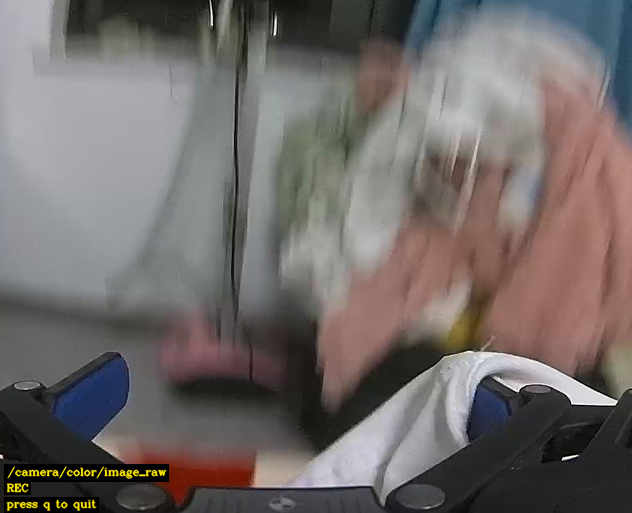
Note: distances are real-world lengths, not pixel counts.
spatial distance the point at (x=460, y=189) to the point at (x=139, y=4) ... 101.9 cm
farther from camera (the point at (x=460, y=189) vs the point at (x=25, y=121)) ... The point at (x=25, y=121)
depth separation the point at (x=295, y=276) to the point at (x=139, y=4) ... 26.4 cm
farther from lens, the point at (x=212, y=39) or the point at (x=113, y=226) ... The point at (x=113, y=226)
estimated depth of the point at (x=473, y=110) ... 72.7 cm
